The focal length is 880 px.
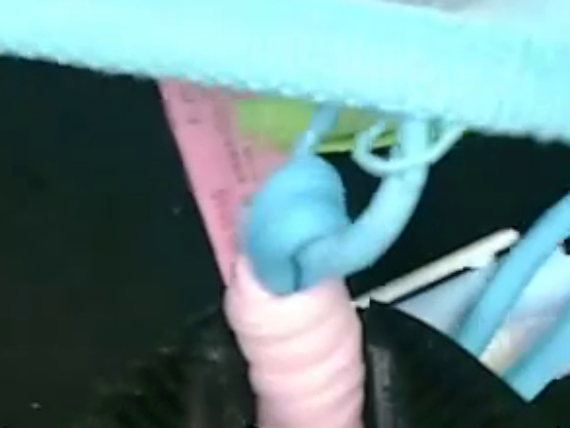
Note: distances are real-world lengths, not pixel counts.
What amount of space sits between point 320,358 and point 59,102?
0.06 meters

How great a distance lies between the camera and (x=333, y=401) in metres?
0.12

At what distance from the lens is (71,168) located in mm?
141

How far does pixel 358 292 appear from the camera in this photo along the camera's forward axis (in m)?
0.15

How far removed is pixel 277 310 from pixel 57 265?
48mm

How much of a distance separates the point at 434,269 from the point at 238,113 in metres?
0.05

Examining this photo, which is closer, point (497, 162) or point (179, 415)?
point (179, 415)

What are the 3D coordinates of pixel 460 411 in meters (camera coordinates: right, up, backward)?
(0.021, -0.024, -0.106)

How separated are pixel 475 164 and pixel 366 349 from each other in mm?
41

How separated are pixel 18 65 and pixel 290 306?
0.188 feet

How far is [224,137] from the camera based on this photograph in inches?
4.98

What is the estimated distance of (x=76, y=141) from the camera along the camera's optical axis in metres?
0.14

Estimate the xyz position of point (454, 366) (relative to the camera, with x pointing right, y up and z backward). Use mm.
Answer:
(22, -20, -115)

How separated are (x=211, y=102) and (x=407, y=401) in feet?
0.16

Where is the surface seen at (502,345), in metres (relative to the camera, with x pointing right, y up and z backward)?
(0.038, -0.023, -0.150)

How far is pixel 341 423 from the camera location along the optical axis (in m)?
0.12

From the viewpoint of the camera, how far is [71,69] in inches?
5.37

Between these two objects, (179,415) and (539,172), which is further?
(539,172)

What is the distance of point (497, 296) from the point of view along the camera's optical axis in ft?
0.48

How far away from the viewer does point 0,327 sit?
148 millimetres
